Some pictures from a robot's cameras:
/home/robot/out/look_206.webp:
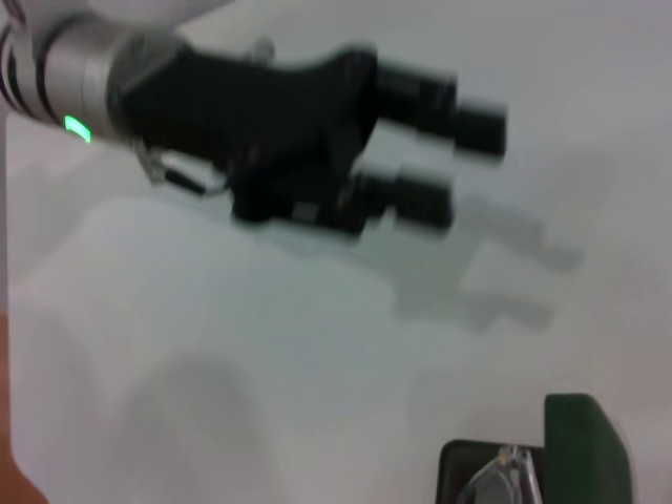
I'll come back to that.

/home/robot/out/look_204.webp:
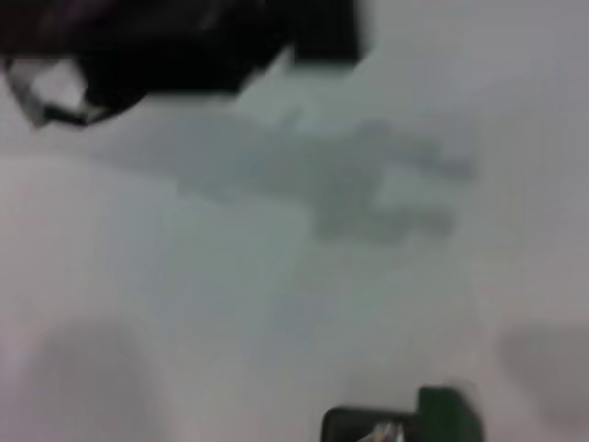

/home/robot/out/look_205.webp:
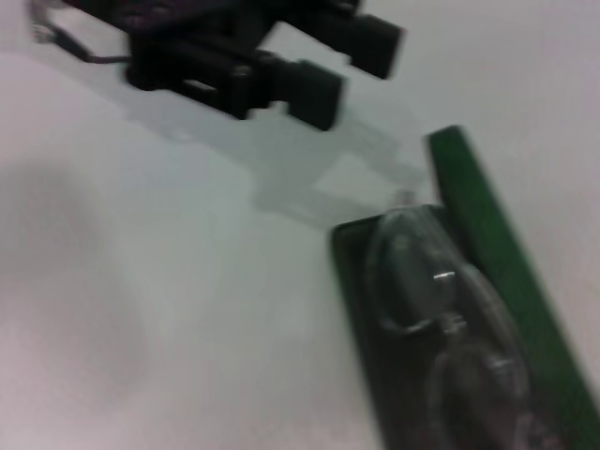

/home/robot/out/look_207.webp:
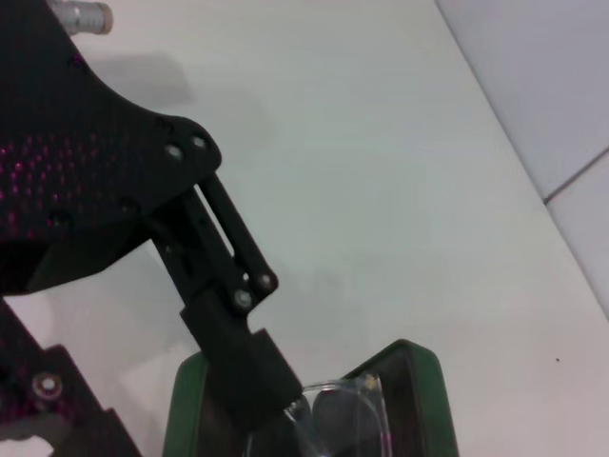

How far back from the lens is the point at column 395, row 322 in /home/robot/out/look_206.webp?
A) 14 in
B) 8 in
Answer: A
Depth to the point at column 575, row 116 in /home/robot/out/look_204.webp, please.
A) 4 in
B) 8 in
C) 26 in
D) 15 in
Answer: D
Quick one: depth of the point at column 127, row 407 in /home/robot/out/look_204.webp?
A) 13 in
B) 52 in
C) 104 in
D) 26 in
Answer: A
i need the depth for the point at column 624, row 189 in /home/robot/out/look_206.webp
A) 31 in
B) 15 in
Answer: B
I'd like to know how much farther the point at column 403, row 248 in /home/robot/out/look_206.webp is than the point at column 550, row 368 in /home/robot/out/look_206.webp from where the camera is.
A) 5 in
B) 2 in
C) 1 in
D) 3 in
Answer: D
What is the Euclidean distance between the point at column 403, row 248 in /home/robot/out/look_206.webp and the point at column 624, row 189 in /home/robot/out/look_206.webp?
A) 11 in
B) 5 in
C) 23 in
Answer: B
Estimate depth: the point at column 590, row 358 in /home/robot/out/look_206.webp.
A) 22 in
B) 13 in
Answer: B
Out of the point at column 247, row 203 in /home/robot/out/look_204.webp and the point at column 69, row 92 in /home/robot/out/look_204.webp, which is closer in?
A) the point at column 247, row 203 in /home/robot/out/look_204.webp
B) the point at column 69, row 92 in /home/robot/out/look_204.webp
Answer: A
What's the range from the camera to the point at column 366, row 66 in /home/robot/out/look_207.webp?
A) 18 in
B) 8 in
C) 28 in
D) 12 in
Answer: A
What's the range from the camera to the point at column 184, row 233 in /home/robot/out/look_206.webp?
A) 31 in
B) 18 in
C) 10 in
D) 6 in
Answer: B
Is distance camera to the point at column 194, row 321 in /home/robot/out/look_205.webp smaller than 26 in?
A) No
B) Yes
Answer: B
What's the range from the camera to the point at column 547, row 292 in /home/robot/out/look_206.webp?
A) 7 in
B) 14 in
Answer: B
